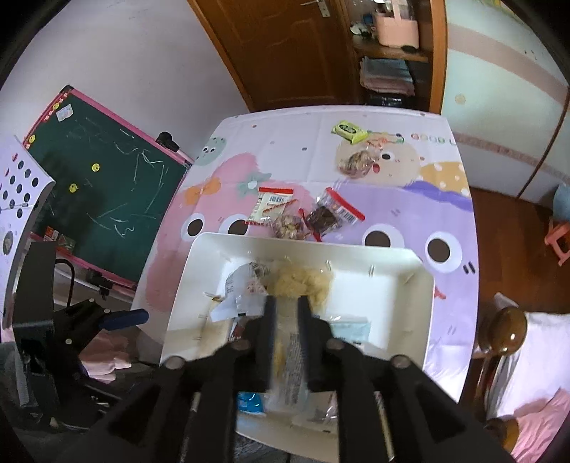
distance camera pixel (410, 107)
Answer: Approximately 83.6 cm.
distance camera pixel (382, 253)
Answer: Approximately 22.9 cm.
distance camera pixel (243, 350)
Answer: Approximately 7.7 cm.
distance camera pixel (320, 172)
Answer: Approximately 39.6 cm.
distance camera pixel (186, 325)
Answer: Approximately 29.1 cm.
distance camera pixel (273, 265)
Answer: Approximately 31.3 cm.
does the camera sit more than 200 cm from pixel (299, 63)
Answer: No.
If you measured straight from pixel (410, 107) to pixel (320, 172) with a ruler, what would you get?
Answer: Approximately 94.2 cm.
